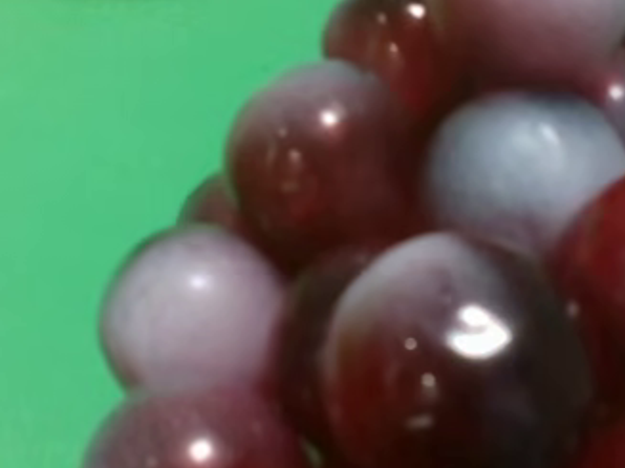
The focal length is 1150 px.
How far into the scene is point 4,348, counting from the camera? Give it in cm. about 33.5 centimetres
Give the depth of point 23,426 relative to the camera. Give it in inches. about 13.0 inches
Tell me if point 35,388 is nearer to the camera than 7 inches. nope
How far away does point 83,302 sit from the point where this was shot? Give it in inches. about 13.6 inches
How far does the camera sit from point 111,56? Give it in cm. about 37.3 centimetres
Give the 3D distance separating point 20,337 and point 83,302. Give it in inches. about 0.8 inches
